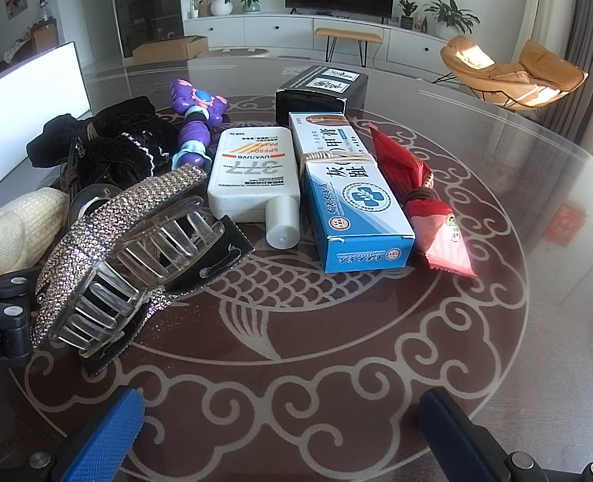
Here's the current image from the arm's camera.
> What's the distance from my viewpoint to the spot at (307, 41)? Round it.
Looks like 2.2 meters.
> Give the 3D distance separating the spot at (448, 59) and the spot at (458, 132). Round it.
It's about 1.7 meters.
> Order the spot at (510, 91) and the spot at (448, 59) by distance to the camera: which is closest?
Closer: the spot at (510, 91)
> How far away does the spot at (146, 58) sit from the point where this was shot? Round it.
The depth is 2.3 meters.
> Give me the range from the camera to the spot at (135, 33). Round it.
Its depth is about 2.4 meters.
